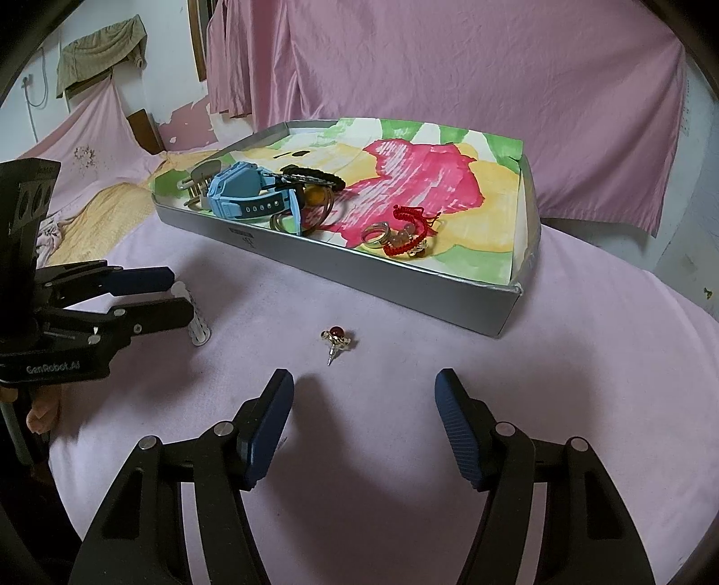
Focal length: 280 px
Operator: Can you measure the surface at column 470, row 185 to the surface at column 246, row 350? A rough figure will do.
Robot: They're about 24 cm apart.
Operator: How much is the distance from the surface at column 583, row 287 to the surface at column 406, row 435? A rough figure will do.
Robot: It comes to 16 cm.
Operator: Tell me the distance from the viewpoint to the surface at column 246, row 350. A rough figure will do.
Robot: Approximately 14 cm.
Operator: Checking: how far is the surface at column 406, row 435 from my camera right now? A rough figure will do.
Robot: Roughly 11 cm.
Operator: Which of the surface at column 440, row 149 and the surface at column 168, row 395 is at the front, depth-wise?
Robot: It looks like the surface at column 168, row 395 is nearer.
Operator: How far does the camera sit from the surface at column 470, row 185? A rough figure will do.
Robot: It's about 24 cm away.
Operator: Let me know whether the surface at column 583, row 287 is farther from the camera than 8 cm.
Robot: yes
